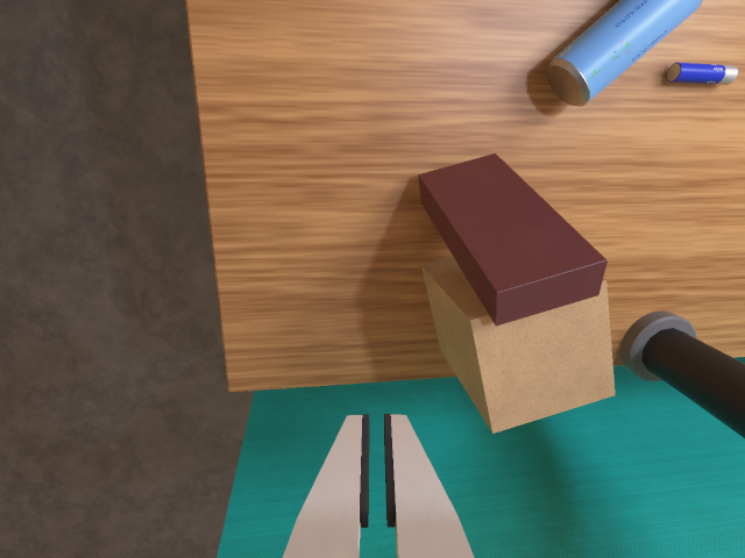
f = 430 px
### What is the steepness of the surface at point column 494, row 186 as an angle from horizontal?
67 deg

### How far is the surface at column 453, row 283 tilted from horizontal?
90 deg

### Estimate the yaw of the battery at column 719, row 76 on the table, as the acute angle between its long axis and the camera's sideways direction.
1 deg

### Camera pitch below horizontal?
71 deg

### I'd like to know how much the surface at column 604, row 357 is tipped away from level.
0 deg

